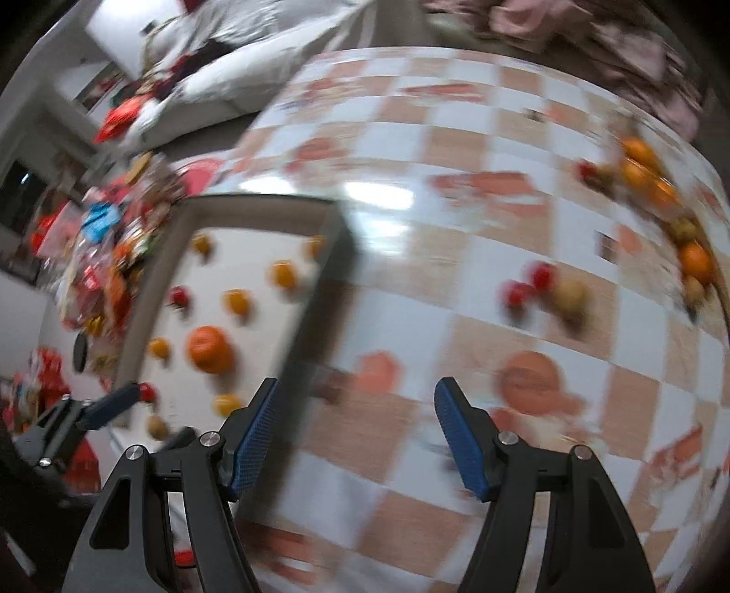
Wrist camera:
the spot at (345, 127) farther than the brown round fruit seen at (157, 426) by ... 7 cm
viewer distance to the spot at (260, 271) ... 23 cm
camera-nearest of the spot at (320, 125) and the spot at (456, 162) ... The spot at (456, 162)
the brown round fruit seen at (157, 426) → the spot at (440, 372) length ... 25 cm
